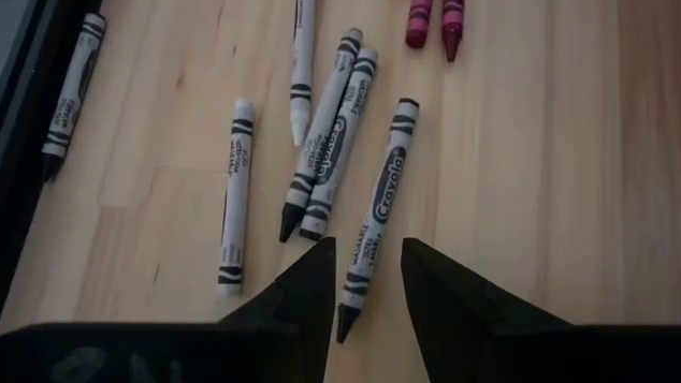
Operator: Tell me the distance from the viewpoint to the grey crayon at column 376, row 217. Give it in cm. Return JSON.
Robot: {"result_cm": 12.2}
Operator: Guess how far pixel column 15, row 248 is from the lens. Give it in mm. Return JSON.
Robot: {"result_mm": 161}
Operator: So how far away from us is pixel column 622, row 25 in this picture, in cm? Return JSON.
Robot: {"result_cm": 12.5}
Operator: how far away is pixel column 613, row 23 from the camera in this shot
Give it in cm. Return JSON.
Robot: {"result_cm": 12.6}
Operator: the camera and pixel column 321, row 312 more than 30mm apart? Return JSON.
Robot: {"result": true}
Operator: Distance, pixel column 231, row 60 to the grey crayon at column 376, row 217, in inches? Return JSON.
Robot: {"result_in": 4.0}
